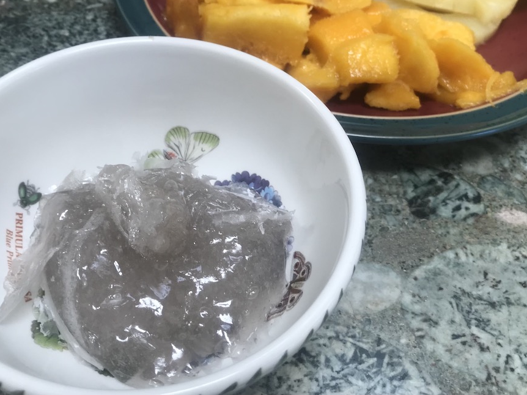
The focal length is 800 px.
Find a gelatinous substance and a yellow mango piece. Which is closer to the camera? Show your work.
Gelatinous substance: pixel (154, 269), depth ≈ 26.0 cm
Yellow mango piece: pixel (258, 29), depth ≈ 35.7 cm
Depths: 26.0 < 35.7
Closer: gelatinous substance
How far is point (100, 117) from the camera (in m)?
0.307
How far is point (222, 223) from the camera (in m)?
0.272
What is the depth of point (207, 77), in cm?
30.5
